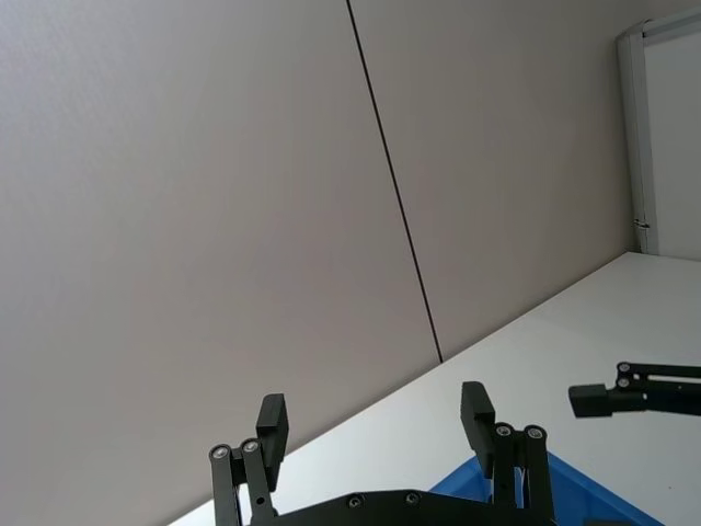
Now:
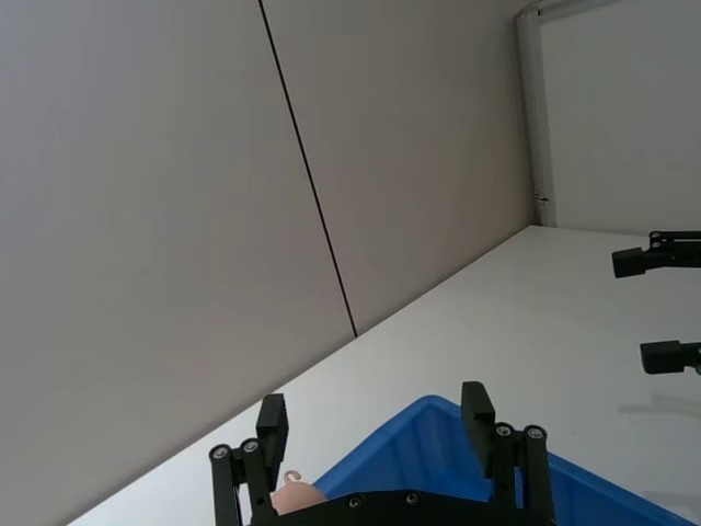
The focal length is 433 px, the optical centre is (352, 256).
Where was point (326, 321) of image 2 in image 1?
[414, 344]
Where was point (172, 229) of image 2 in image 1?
[282, 260]
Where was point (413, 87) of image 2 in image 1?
[505, 119]
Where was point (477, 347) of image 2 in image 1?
[565, 382]
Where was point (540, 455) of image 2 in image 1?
on the gripper
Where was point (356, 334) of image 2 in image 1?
[441, 360]
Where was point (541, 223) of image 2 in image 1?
[641, 249]
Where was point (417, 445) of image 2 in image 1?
hidden
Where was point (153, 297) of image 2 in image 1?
[264, 319]
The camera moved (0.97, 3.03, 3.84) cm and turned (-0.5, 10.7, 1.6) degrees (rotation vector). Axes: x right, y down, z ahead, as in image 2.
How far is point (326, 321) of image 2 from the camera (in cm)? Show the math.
Match in image 1: (414, 344)
Lens distortion: small
Without the rotation = (414, 344) rotated by (0.5, -10.7, -1.6) degrees = (335, 339)
Shift in y = 339 - 321 = 18 px
Pixels from centre = 339 - 256 = 83 px
Depth = (focal length · move down - pixels from centre · move ahead) / shift = (433 · 3.03 - 83 · 3.84) / 18 = (1311.99 - 318.72) / 18 = 993.27 / 18 = 55.2 cm
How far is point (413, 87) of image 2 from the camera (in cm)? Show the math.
Match in image 1: (505, 119)
Lens distortion: small
Without the rotation = (505, 119) rotated by (0.5, -10.7, -1.6) degrees = (415, 118)
Shift in y = 118 - 87 = 31 px
Pixels from centre = 118 - 256 = -138 px
Depth = (focal length · move down - pixels from centre · move ahead) / shift = (433 · 3.03 - (-138) · 3.84) / 31 = (1311.99 - (-529.92)) / 31 = 1841.91 / 31 = 59.4 cm
